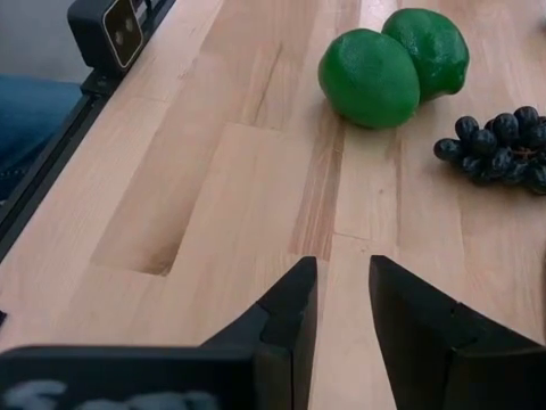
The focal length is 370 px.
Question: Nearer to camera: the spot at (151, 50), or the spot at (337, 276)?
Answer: spot at (337, 276)

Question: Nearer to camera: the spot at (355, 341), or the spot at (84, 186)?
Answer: spot at (355, 341)

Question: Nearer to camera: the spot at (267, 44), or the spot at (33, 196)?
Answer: spot at (33, 196)

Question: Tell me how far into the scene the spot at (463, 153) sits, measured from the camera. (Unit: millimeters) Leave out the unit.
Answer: 263

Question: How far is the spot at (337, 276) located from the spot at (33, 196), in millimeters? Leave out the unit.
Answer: 197

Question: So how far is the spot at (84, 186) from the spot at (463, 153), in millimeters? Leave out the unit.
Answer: 266

